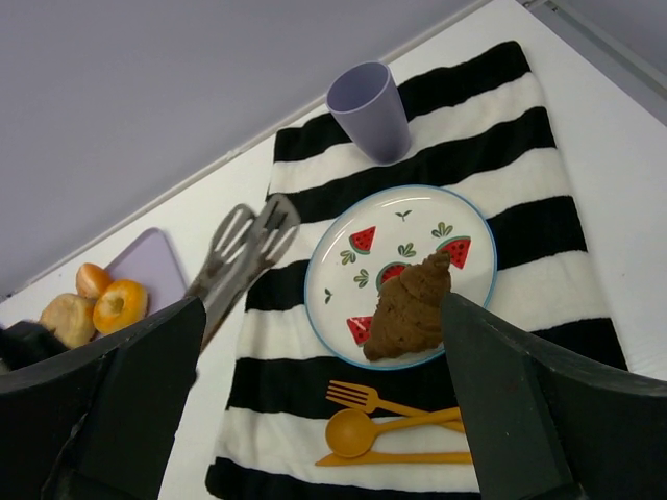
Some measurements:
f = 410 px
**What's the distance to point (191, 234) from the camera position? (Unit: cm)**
about 65.0 cm

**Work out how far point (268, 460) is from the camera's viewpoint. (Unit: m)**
about 0.394 m

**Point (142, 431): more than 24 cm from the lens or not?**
no

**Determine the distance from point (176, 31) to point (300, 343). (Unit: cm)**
about 45.7 cm

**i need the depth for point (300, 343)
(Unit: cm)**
about 44.2 cm

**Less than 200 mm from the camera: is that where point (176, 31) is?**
no

